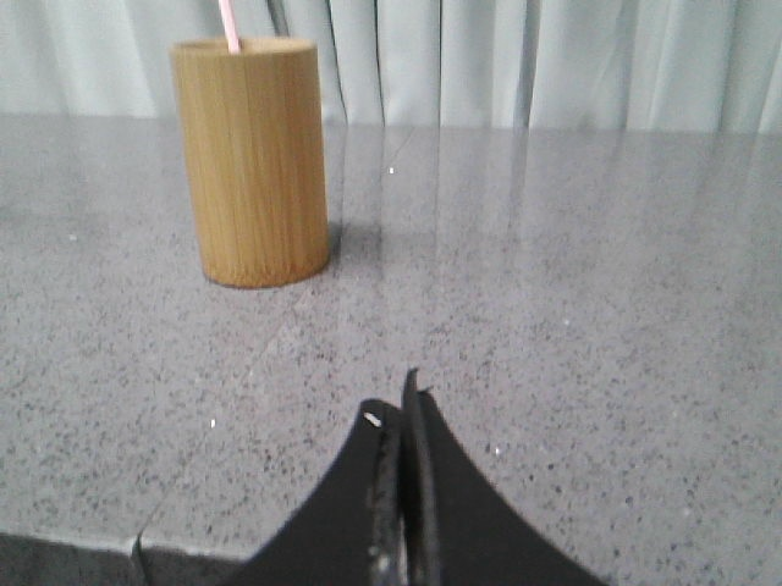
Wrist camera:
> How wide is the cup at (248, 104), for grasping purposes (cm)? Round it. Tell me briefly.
The true width of the cup at (248, 104) is 8 centimeters.
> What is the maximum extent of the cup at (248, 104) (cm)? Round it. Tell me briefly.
The length of the cup at (248, 104) is about 15 centimeters.
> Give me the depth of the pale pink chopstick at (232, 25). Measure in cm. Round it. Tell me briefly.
Along the camera's viewing axis, the pale pink chopstick at (232, 25) is 36 centimeters out.
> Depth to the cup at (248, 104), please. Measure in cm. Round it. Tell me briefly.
The distance between the lens and the cup at (248, 104) is 31 centimeters.
